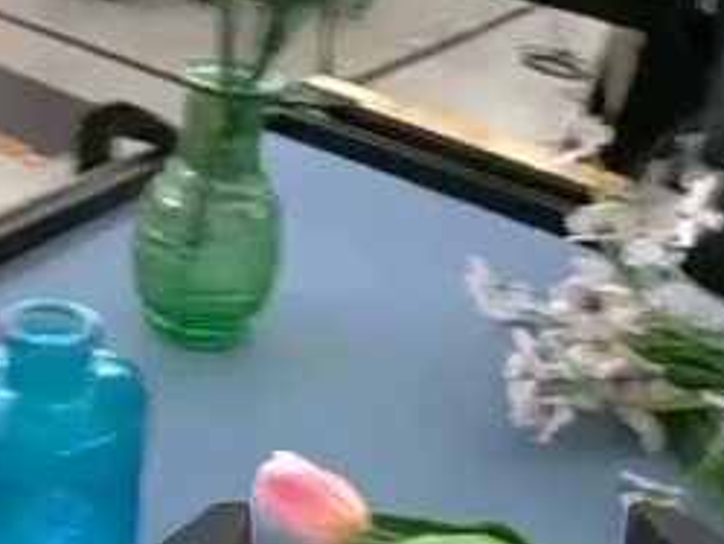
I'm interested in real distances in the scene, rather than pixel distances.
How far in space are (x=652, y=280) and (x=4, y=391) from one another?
0.388 meters

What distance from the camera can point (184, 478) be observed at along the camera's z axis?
0.386m

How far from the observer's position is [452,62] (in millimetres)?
4200

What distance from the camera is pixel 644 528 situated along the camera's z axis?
9.9 cm

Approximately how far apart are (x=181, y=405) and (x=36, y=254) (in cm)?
15.2

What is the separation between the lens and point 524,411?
1.508 ft

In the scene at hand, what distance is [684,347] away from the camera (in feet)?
1.571

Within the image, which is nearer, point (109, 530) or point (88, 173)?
point (109, 530)

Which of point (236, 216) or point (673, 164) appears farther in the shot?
point (673, 164)

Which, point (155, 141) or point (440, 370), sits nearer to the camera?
point (440, 370)

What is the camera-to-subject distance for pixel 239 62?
1.383ft

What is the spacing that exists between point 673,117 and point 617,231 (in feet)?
1.970

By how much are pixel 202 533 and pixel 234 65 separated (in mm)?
350

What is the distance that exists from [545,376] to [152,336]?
7.75 inches

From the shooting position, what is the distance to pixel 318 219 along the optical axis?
2.084 ft

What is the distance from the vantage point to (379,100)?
0.854 m

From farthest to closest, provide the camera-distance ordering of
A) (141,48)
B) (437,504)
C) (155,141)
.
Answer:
1. (141,48)
2. (155,141)
3. (437,504)

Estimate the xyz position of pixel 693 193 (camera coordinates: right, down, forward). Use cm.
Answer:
(27.1, -6.3, 78.3)

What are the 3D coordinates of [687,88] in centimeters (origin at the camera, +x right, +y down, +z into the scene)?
(33.9, -18.8, 100.6)

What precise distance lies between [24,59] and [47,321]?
326.5 centimetres

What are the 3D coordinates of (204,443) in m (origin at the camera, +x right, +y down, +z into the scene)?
(-0.069, 0.076, 0.408)

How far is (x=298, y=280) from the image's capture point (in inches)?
21.90

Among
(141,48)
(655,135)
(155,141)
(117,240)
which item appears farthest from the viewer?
(141,48)
